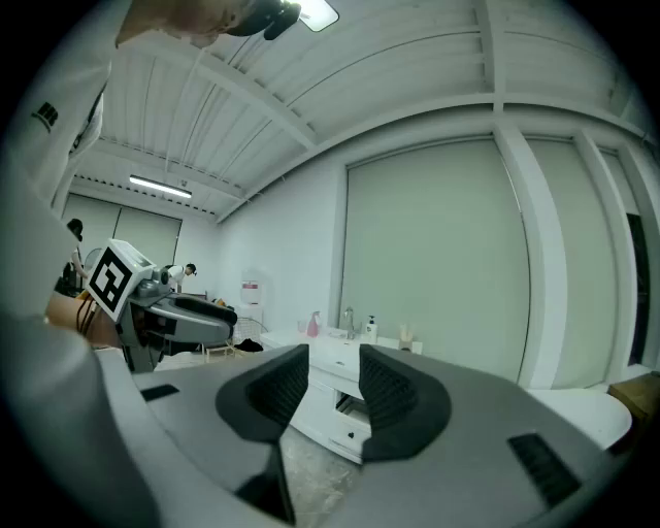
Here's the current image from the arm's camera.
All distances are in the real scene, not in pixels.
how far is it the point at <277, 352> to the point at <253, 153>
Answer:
around 8.7 ft
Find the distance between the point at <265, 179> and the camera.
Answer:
around 7.3 ft
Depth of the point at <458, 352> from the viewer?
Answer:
around 2.8 ft
